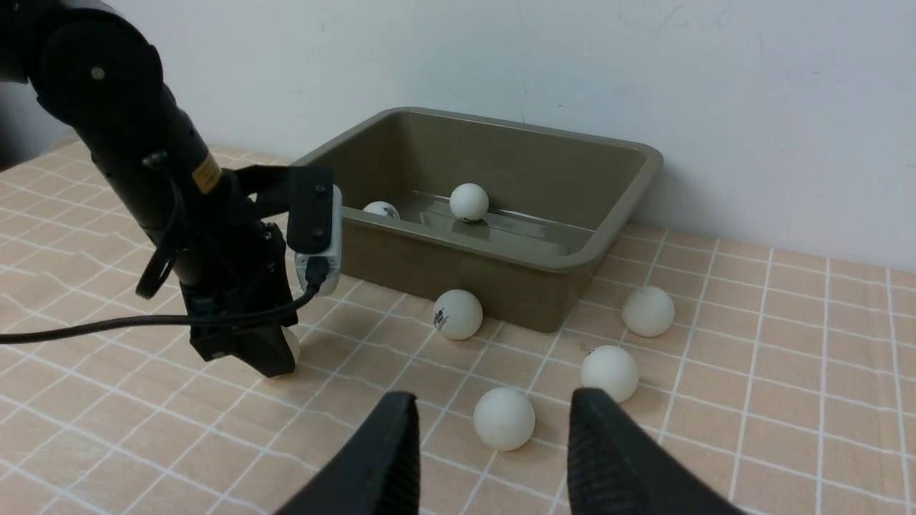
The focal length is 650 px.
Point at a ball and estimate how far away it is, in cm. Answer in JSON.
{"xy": [504, 410], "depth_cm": 41.5}
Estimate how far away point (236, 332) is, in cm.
41.4
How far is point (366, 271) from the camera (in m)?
0.585
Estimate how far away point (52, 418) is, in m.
0.470
